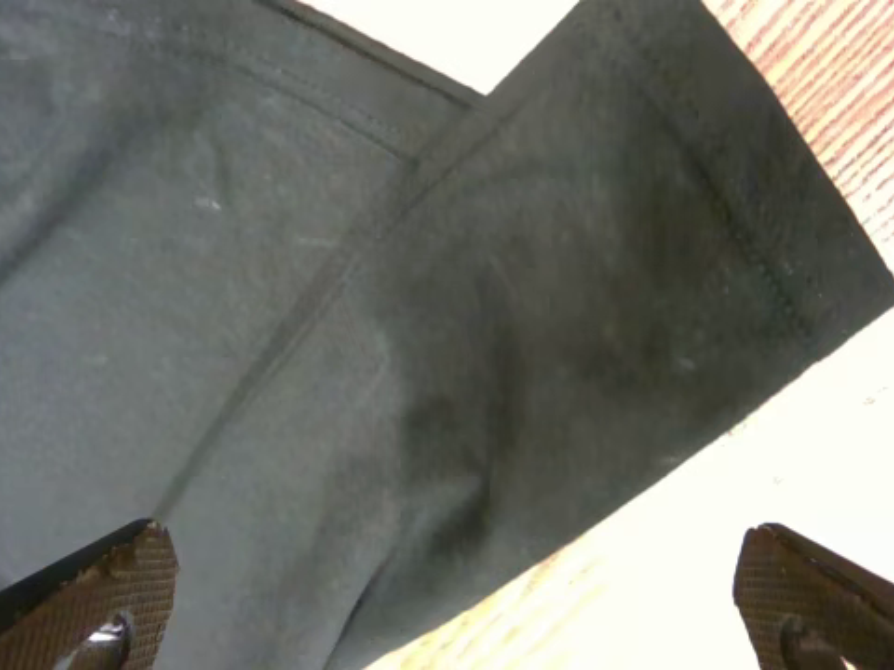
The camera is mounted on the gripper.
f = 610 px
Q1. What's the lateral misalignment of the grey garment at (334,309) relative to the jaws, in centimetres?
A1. Left by 3.5 cm

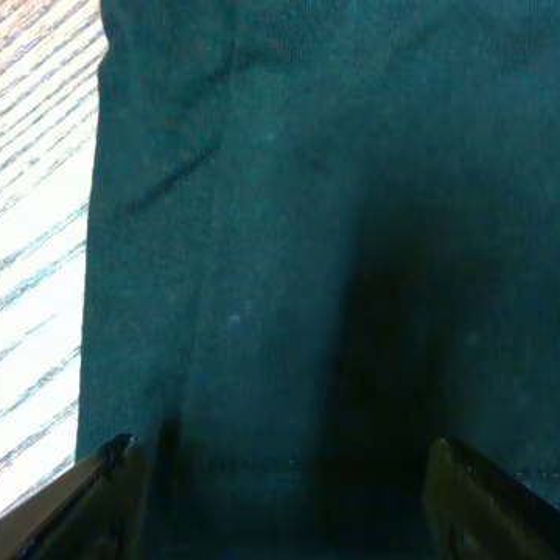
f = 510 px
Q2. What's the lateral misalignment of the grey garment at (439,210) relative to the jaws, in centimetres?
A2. Right by 3.3 cm

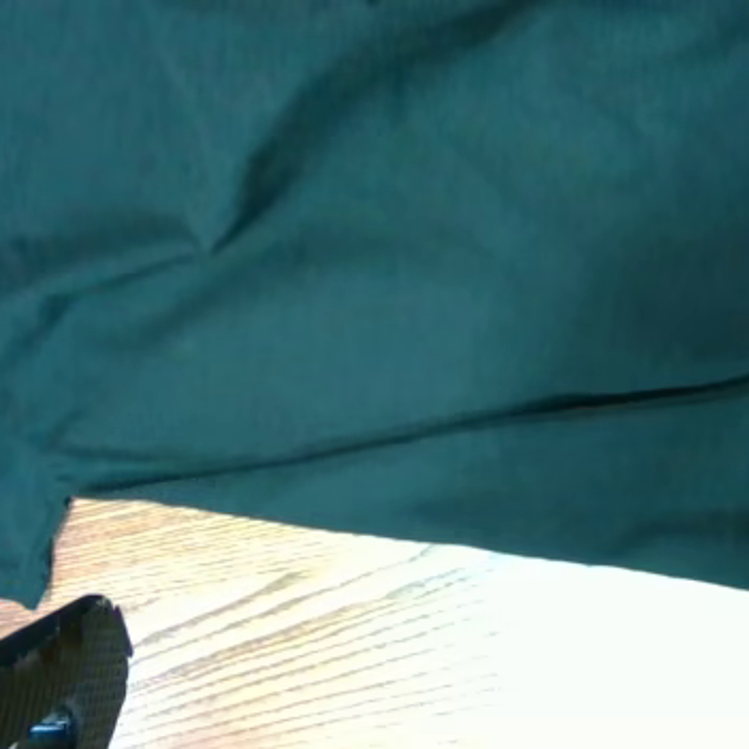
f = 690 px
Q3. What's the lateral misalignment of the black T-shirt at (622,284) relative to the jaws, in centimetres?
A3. Right by 6.1 cm

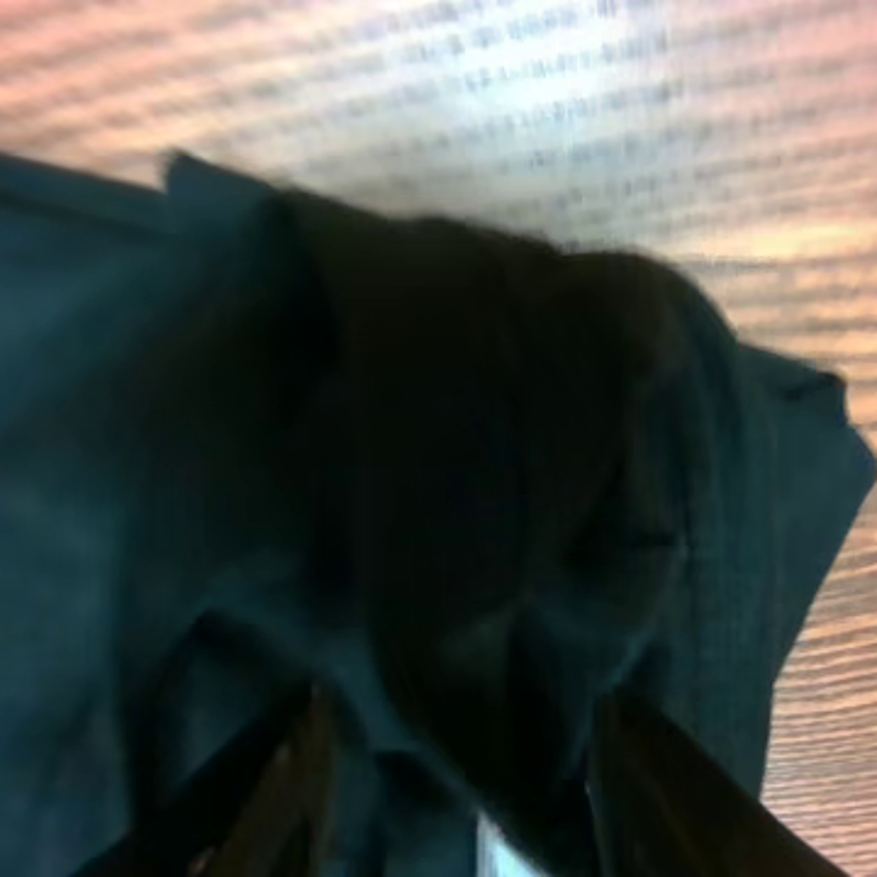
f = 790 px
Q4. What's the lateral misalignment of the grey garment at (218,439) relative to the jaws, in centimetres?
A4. Left by 4.8 cm

